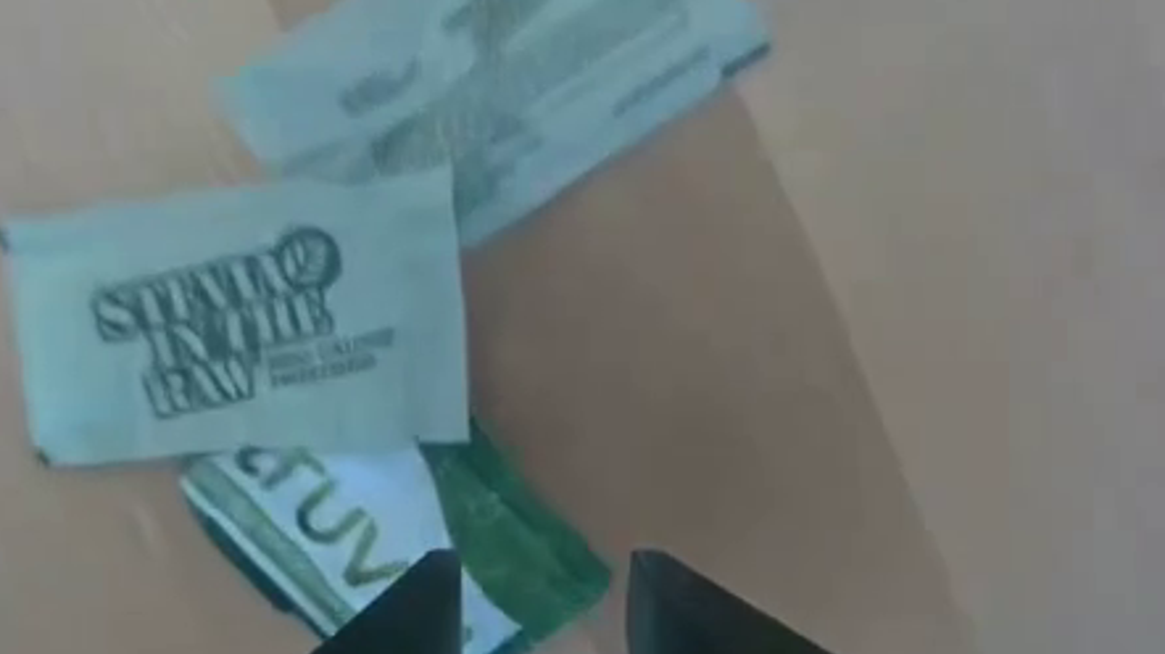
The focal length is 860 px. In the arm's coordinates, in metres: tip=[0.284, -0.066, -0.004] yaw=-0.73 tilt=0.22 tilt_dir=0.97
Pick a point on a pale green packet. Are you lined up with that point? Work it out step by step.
Pale green packet: at (322, 523)
Where the gripper would land: (538, 588)
Gap right in the image ≈ -0.029 m
Gap up in the image ≈ 0.009 m
Image right, in the arm's axes = (cos(yaw), sin(yaw)) = (cos(-0.73), sin(-0.73)) = (0.745, -0.667)
Image up, in the arm's axes = (-sin(yaw), cos(yaw)) = (0.667, 0.745)
Move = gap right · image right + gap up · image up = -0.029 · (0.745, -0.667) + 0.009 · (0.667, 0.745) = (-0.016, 0.026) m
New position = tip + move = (0.284, -0.066) + (-0.016, 0.026) = (0.268, -0.040) m
Length of the move = √((-0.016)² + 0.026²) = 0.031 m
Lined up (within 0.02 m)? 0.031 ≥ 0.02, so no
